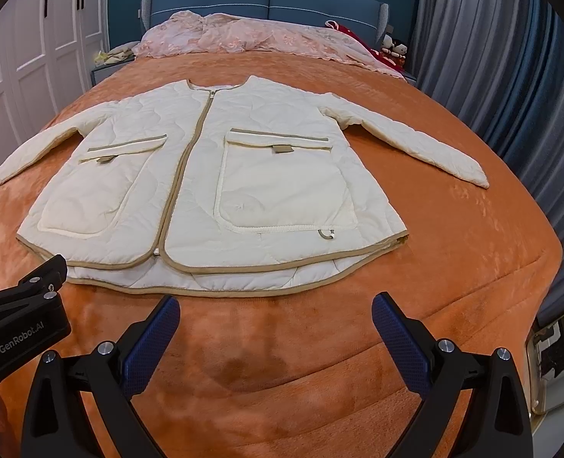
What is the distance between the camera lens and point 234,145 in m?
0.34

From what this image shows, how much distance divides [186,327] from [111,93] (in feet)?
2.80

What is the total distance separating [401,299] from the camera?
223mm

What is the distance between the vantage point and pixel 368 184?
0.30m

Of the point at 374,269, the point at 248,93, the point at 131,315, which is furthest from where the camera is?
the point at 248,93

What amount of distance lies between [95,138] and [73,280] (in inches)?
12.51

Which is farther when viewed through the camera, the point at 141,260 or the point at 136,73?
the point at 136,73

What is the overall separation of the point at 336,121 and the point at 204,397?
1.584 ft

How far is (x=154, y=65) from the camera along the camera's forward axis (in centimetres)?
84.0

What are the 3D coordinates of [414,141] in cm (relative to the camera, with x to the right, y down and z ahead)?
(30.2, -19.9, 45.7)

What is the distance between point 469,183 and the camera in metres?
0.42

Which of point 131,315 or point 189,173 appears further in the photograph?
point 189,173

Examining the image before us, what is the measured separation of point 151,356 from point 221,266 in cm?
13.6

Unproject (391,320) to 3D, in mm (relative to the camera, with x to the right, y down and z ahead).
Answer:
(47, 39, 89)

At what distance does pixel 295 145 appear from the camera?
1.114ft

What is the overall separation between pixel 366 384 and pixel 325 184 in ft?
0.74

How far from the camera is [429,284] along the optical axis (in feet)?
0.79

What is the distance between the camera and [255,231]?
235 mm

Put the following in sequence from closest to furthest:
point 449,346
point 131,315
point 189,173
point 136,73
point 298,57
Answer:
point 449,346, point 131,315, point 189,173, point 136,73, point 298,57

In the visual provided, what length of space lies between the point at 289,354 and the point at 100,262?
0.667ft

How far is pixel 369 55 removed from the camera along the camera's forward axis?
118.6 centimetres

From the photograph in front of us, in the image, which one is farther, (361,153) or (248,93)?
(248,93)

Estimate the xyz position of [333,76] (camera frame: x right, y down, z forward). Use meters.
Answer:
(0.214, -0.628, 0.826)
